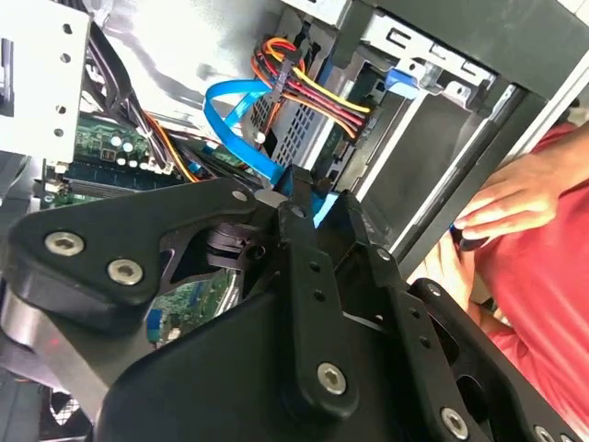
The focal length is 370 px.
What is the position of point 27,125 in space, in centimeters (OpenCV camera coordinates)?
(-10.3, -3.6, 14.1)

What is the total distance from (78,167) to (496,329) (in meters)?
0.762

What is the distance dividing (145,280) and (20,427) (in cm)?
36.1

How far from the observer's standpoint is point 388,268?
0.381ft

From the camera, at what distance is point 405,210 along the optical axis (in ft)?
0.873

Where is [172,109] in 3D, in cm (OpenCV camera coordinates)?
(-10.4, -9.5, 31.4)

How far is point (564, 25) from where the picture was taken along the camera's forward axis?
17.1cm

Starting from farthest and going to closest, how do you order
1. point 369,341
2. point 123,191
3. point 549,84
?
point 123,191 > point 549,84 > point 369,341

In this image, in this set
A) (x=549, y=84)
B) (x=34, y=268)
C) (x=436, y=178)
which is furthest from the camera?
(x=436, y=178)

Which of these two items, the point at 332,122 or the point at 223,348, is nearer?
the point at 223,348

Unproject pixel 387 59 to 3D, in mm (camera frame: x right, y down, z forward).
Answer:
(46, -78, 177)

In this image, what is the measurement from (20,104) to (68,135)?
18mm

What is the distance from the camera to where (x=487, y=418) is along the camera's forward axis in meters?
0.086

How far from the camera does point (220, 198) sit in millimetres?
103

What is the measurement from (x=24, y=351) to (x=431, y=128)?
0.252 metres

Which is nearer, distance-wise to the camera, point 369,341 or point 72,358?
point 72,358

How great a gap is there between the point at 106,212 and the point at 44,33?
9.0 cm

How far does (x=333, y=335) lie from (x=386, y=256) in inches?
2.21

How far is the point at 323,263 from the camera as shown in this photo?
9.2 cm

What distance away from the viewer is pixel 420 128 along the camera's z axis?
0.265m

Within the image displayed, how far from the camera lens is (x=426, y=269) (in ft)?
1.737

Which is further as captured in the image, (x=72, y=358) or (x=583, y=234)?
(x=583, y=234)

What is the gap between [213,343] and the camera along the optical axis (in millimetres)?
67
